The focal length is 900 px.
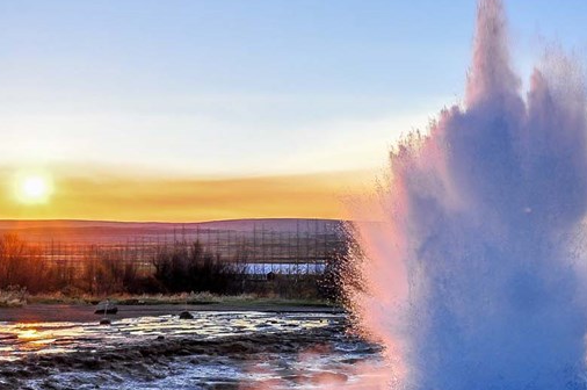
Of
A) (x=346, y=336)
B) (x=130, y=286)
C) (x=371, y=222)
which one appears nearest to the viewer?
(x=371, y=222)

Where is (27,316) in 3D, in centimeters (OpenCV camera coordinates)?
(-763, 350, 2698)

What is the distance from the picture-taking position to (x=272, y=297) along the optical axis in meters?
34.3

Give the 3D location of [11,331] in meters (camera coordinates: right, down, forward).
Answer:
(-6.62, 3.22, 22.09)

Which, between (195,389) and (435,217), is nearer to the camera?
(435,217)

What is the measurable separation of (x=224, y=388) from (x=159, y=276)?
85.0ft

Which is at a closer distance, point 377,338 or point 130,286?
point 377,338

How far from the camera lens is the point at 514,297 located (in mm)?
9478

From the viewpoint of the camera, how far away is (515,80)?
1009 cm

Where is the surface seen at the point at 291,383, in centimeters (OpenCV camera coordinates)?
(-1, 298, 1426)

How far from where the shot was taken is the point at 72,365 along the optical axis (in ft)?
50.0

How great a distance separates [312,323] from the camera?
2528 centimetres

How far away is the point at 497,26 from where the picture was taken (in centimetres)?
1037

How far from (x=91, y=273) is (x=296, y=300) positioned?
1096 cm

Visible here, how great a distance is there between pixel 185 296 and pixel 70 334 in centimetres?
1334

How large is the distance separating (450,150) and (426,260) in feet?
4.20

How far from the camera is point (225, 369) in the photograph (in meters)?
16.0

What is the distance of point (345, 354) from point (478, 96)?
932 cm

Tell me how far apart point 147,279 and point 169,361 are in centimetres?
2344

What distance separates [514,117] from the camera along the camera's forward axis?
391 inches

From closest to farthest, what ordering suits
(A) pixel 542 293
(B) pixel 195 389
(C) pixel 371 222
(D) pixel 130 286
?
(A) pixel 542 293, (C) pixel 371 222, (B) pixel 195 389, (D) pixel 130 286

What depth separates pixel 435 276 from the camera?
32.5ft
